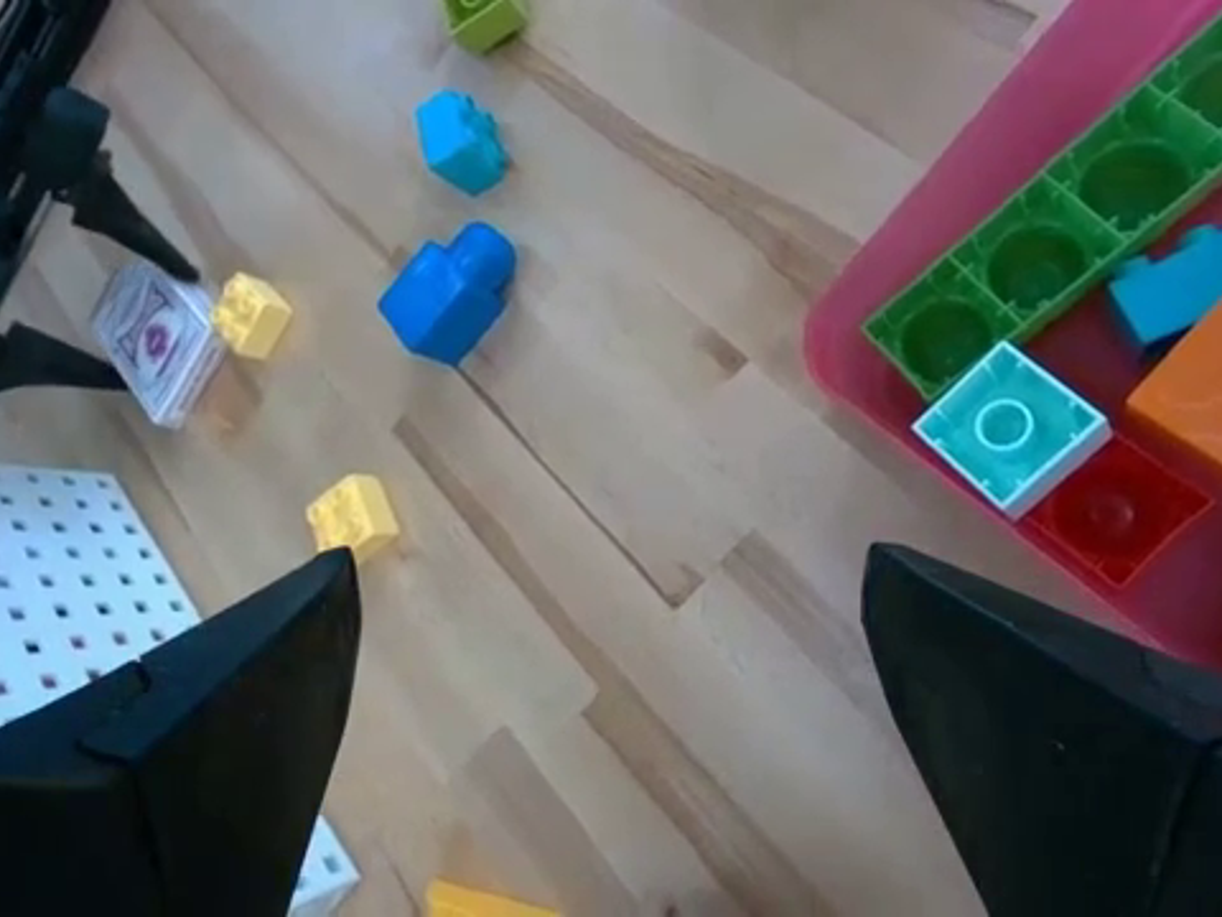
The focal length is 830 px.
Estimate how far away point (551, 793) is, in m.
0.326
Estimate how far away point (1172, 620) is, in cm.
23.3
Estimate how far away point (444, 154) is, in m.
0.350
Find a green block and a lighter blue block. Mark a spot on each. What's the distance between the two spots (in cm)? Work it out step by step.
Green block: at (1220, 100), depth ≈ 21.9 cm
Lighter blue block: at (1009, 429), depth ≈ 20.8 cm
Offset across the image ≈ 10.8 cm
Depth offset = 21.9 − 20.8 = 1.1 cm
Straight-line distance = √(offset across the image² + depth offset²) = √(10.8² + 1.1²) = 10.9 cm
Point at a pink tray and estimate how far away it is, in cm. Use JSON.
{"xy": [1207, 594], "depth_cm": 22.9}
